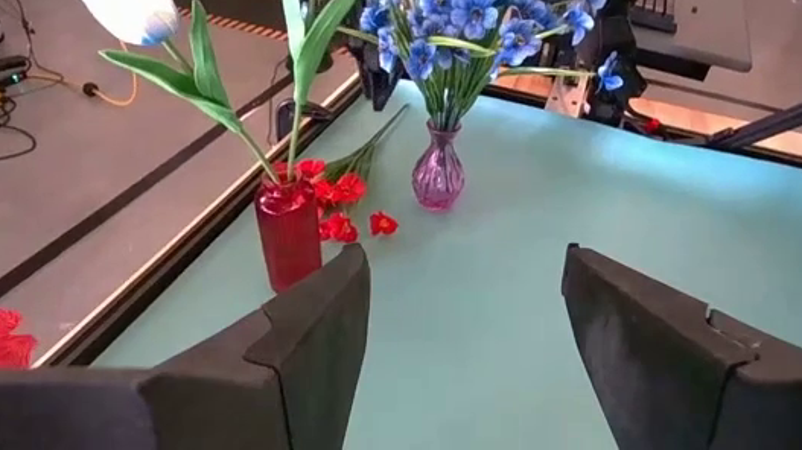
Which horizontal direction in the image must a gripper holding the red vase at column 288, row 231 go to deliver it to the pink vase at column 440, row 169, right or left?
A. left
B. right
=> B
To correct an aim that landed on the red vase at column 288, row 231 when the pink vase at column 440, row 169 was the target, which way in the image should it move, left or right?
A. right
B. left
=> A
